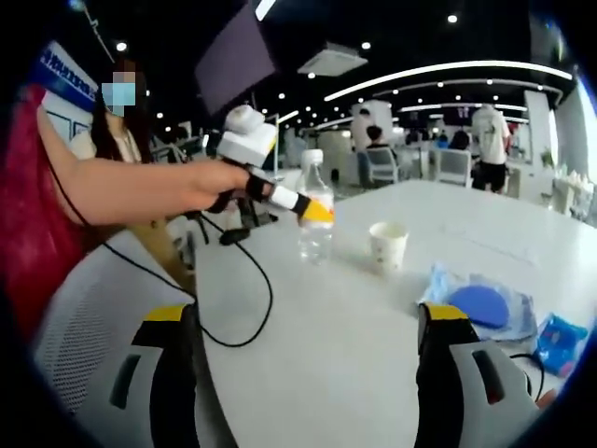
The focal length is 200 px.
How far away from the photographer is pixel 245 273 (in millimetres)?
408

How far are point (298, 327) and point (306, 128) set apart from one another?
5.435 metres

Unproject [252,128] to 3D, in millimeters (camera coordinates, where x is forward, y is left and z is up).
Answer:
(221, 62, 113)

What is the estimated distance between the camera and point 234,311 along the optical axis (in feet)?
0.974

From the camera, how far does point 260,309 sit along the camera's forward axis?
11.78 inches

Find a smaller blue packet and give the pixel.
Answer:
(560, 341)

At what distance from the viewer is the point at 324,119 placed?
489.5cm

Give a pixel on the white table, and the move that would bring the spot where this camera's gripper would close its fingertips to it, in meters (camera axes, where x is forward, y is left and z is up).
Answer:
(373,355), offset (0.061, -0.075, -0.108)

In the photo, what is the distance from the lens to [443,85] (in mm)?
3200

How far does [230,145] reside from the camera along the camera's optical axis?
219 millimetres

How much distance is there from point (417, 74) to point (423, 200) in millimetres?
4780

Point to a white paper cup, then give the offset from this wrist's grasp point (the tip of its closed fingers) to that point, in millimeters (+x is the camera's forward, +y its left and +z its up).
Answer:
(388, 245), offset (170, -128, 14)

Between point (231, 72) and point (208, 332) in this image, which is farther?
point (231, 72)

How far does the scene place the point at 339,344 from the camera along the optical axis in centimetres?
21.5

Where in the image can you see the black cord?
(270, 300)

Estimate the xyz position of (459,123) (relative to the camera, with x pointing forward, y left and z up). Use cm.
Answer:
(200.8, -235.9, 145.0)

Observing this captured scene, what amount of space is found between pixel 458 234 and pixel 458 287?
0.777 feet

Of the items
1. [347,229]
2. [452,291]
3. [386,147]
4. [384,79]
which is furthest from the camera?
[384,79]

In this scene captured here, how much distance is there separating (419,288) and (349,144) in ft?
16.442

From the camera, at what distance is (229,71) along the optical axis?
0.616m

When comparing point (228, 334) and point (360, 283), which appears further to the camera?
point (360, 283)

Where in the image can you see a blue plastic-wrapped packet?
[485,305]
